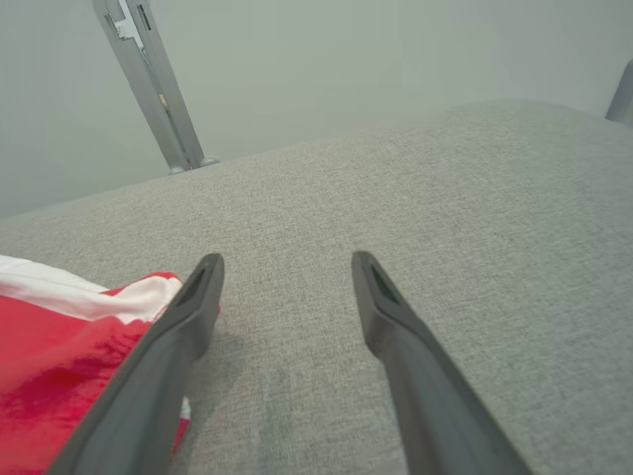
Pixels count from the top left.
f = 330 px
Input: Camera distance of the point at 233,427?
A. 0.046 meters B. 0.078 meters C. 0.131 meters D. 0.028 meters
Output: C
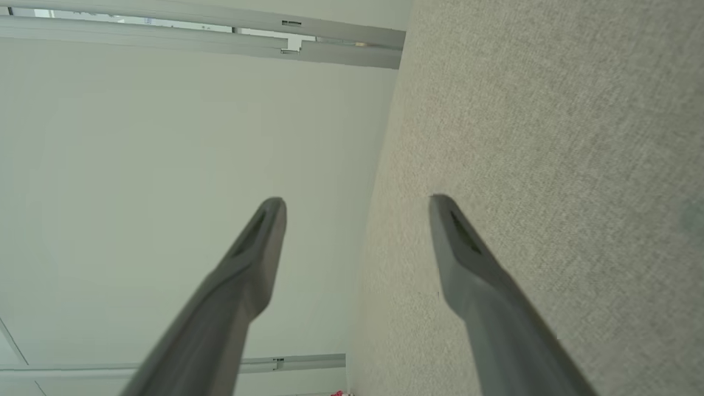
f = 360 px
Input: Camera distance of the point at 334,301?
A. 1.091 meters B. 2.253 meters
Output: A
